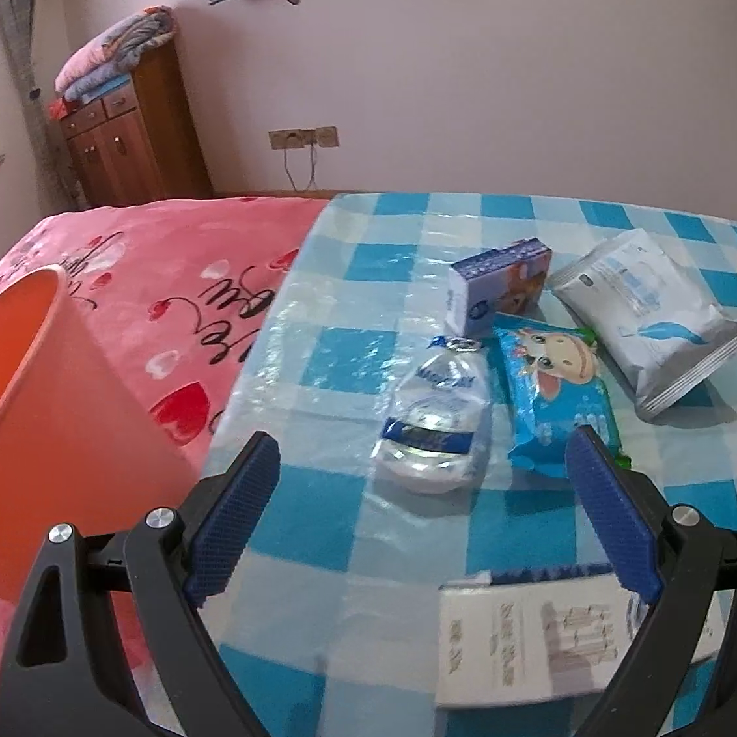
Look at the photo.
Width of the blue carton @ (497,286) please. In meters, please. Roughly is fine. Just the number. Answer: 0.04
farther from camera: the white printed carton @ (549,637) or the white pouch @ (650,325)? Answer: white pouch
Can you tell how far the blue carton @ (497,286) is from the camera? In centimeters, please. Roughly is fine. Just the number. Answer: 25
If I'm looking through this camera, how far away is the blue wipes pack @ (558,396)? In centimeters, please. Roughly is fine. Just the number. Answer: 20
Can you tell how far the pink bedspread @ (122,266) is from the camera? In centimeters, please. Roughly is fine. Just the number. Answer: 59
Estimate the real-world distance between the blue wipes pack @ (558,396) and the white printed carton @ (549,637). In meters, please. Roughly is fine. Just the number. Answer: 0.12
